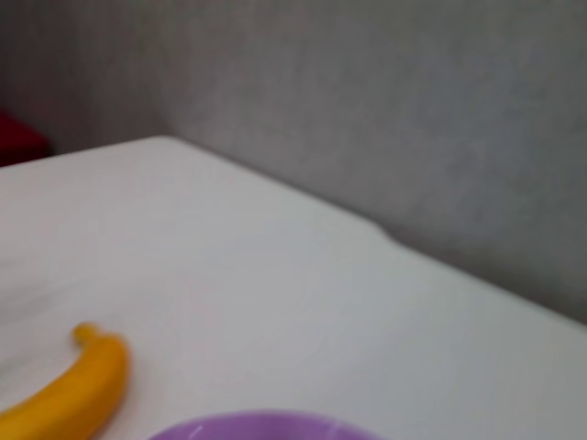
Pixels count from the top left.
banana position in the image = (69, 399)
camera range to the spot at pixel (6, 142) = 1252 millimetres
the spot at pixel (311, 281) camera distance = 566 millimetres
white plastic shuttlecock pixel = not in frame
